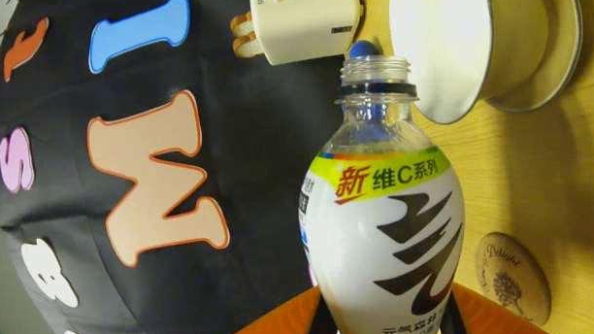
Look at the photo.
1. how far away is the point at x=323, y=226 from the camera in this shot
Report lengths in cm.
8.5 centimetres
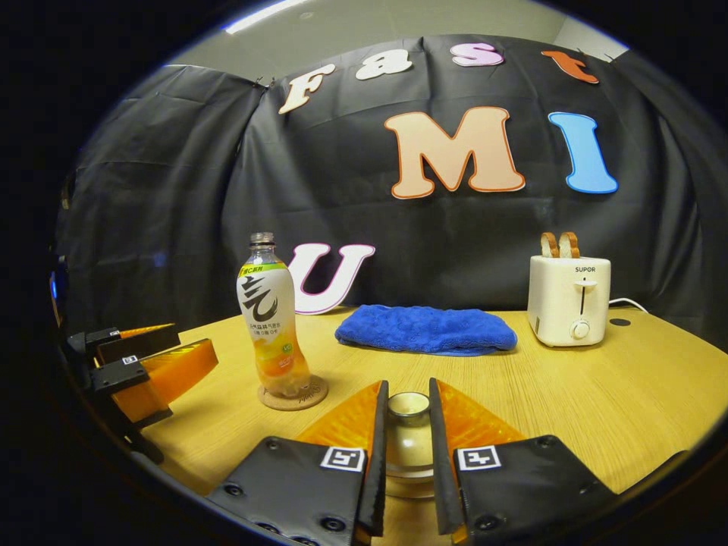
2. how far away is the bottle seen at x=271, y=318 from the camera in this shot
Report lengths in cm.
23.8 centimetres
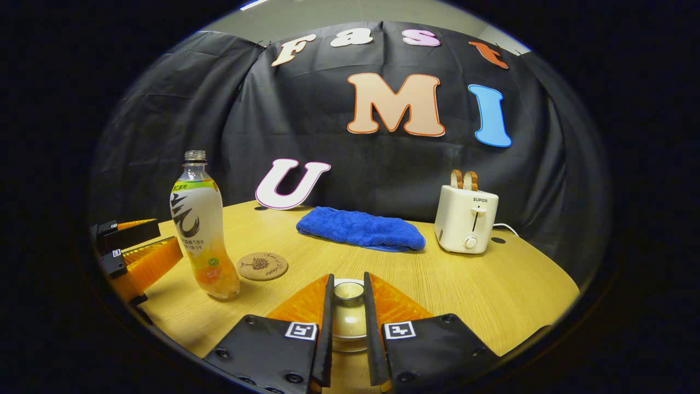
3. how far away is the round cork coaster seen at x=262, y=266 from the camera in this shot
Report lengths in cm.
25.8 centimetres
